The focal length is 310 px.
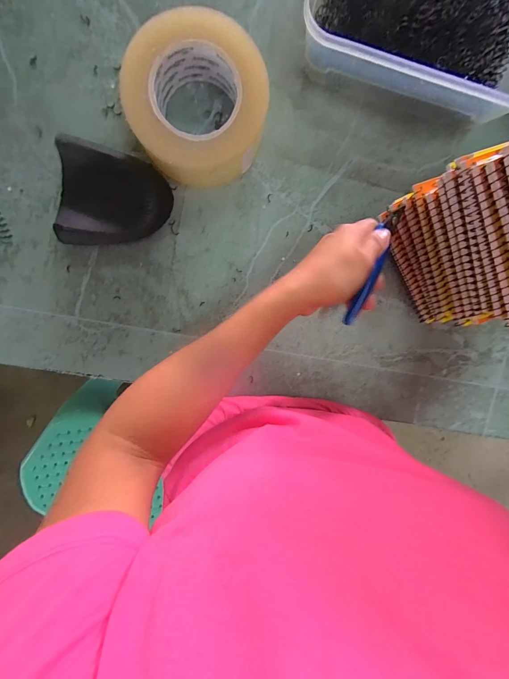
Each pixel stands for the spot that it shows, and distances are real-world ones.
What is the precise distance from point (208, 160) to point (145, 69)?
0.091 m

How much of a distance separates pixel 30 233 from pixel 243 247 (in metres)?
0.228

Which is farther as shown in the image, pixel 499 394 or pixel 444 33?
pixel 499 394

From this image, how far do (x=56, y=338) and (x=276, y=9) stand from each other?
1.368ft

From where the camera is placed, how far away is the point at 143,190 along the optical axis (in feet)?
1.037

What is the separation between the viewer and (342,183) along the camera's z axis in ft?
1.133

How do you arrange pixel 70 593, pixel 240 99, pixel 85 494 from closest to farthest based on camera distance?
pixel 70 593 < pixel 85 494 < pixel 240 99

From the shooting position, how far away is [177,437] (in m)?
0.263

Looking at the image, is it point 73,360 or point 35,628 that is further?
point 73,360

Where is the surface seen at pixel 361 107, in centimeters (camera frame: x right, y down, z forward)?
(11.5, -25.0, 33.7)

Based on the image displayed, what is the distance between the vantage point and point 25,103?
1.064 feet

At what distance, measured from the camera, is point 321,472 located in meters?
0.196

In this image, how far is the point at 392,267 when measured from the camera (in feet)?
1.172

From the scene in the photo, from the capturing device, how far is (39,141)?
328 mm

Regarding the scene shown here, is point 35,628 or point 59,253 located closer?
point 35,628

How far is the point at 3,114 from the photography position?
1.065ft

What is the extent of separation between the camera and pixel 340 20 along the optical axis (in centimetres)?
29.6

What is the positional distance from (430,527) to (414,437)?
1359mm

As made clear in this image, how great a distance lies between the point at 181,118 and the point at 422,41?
24.2cm

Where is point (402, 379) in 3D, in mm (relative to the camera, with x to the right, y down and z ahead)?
(180, 49, 381)

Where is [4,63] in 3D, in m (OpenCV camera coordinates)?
(-0.253, -0.280, 0.318)

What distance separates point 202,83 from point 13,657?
44.5 cm

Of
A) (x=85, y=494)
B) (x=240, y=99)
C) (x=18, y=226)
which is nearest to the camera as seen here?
(x=85, y=494)
